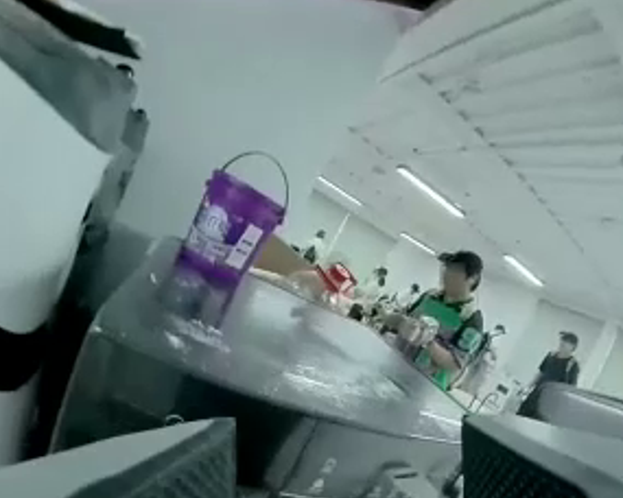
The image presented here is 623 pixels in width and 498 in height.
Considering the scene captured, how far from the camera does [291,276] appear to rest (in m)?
1.092

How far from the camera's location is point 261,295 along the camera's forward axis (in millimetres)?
619

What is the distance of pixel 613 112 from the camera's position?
150.1 centimetres

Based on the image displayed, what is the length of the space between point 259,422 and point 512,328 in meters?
6.555

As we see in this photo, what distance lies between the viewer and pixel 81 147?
37.9 centimetres

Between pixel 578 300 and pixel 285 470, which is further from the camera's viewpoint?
pixel 578 300

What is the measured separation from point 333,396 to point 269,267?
927mm

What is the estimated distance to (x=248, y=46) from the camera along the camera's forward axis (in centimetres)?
146.8

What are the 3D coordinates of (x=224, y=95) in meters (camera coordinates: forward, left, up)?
(1.498, 0.427, 0.738)

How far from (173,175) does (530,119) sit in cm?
245.6

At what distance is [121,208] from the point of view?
1.487m

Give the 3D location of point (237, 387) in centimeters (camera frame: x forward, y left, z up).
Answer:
(25.4, 6.2, -11.2)

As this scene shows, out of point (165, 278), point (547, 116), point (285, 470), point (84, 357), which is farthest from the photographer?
point (547, 116)

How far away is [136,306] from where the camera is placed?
292 millimetres

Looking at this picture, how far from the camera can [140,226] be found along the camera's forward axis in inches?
60.63

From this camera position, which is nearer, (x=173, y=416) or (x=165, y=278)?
(x=173, y=416)

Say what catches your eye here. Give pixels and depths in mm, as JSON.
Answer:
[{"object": "purple bucket", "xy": [226, 226], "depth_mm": 569}]

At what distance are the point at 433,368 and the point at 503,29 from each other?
69.49 inches
